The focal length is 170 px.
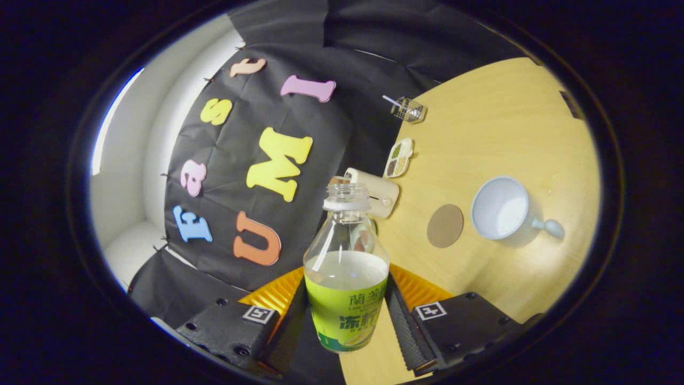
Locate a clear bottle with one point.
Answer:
(347, 267)

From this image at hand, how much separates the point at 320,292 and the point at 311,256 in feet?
0.098

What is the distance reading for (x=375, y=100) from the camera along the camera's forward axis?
2.392 feet

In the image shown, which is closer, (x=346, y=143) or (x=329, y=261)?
(x=329, y=261)

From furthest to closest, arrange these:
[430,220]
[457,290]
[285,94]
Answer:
[285,94] > [430,220] > [457,290]

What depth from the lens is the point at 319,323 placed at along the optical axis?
0.103 m

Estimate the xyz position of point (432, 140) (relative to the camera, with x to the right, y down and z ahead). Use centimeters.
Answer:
(27.8, -20.7, 48.3)

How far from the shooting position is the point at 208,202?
76.3 cm

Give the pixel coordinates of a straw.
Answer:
(390, 100)

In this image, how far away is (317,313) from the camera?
10.3 centimetres

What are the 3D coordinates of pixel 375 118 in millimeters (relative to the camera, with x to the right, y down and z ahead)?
(140, -427, 744)

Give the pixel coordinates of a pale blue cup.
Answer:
(502, 208)

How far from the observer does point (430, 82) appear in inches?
28.28

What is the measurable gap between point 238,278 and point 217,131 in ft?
3.346

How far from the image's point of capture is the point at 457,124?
0.366 m

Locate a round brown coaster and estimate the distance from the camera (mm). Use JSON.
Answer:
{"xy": [445, 224], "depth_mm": 300}

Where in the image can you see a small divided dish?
(398, 159)

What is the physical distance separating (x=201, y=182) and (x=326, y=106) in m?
0.859

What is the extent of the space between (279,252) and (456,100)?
1.070 meters

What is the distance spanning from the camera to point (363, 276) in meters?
0.098

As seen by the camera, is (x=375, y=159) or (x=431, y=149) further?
(x=375, y=159)

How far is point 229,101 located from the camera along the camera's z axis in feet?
2.247

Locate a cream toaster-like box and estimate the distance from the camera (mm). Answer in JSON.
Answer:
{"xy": [377, 195], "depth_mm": 503}
